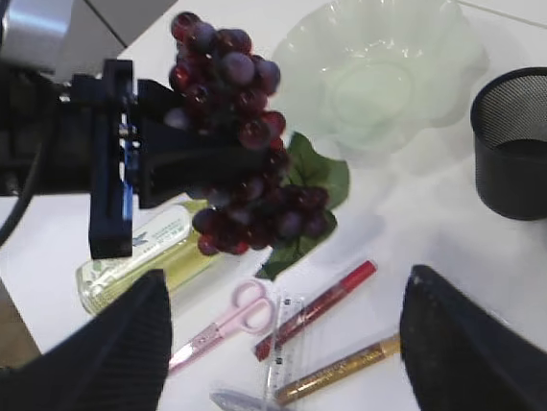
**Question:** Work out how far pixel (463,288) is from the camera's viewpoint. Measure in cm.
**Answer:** Pixel (463,288) sits about 39.1 centimetres away.

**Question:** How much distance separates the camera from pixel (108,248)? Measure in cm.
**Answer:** Around 23.3 centimetres.

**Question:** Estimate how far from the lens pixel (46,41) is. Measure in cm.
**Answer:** About 21.8 centimetres from the camera.

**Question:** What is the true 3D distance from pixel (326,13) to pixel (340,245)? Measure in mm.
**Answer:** Roughly 278 millimetres.

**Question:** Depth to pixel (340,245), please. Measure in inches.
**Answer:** Roughly 17.8 inches.

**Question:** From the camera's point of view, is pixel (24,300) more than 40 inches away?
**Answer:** No

